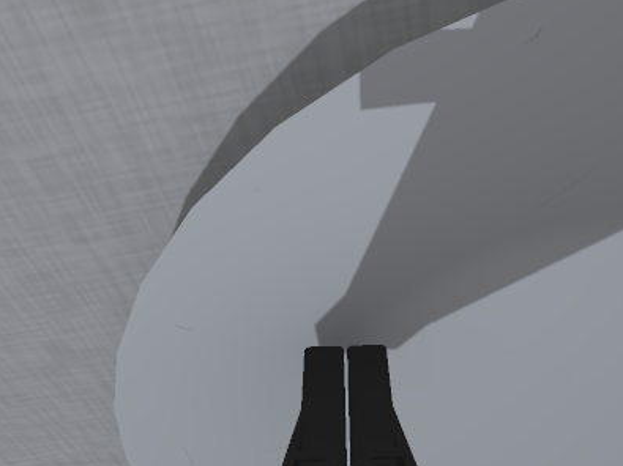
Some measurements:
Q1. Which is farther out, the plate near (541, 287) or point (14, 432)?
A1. Point (14, 432) is the farther one.

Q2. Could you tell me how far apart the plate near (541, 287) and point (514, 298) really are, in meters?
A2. I'd say 0.007 meters.

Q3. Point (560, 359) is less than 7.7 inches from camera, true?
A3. yep

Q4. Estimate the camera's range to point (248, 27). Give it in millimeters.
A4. I'd estimate 97 millimeters.

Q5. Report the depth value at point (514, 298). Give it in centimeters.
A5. 12.3 centimeters or so.

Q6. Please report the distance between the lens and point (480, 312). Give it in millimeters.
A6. 126 millimeters or so.

